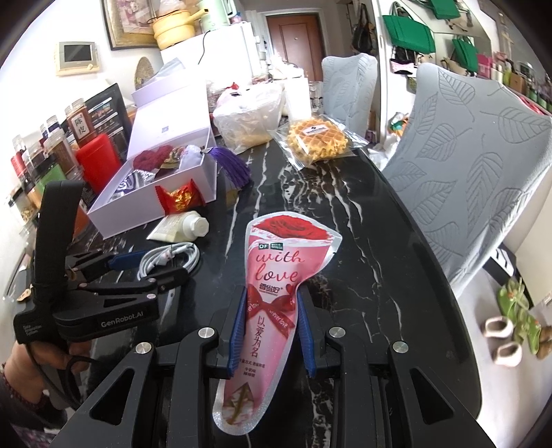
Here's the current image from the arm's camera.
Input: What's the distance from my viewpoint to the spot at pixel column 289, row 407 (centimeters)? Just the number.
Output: 11
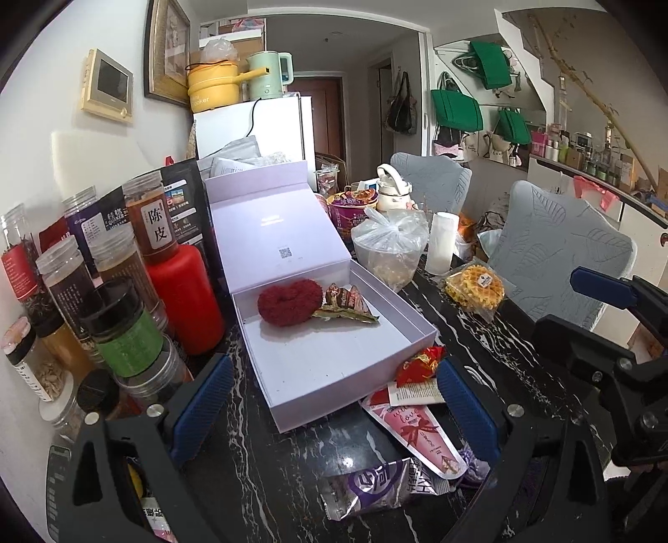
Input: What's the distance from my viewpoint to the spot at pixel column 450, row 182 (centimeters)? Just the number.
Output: 71
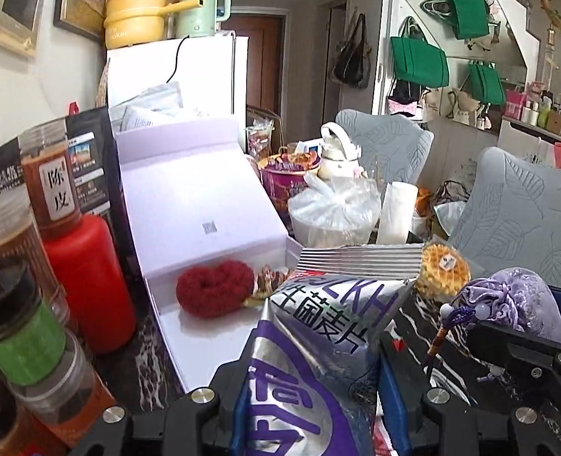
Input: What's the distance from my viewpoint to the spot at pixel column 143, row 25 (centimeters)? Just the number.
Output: 79
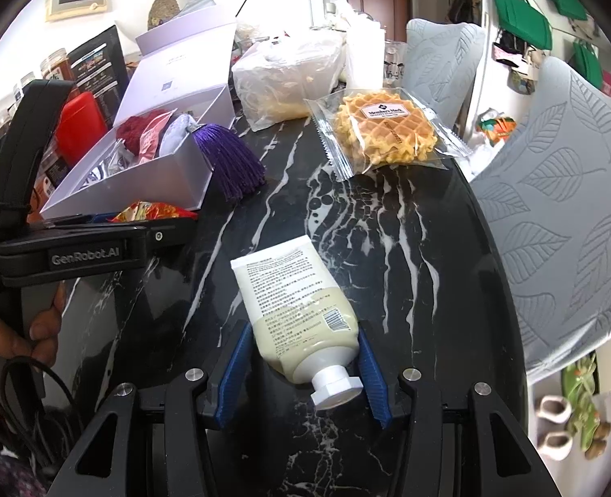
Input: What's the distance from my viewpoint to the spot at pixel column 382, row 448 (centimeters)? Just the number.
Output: 9
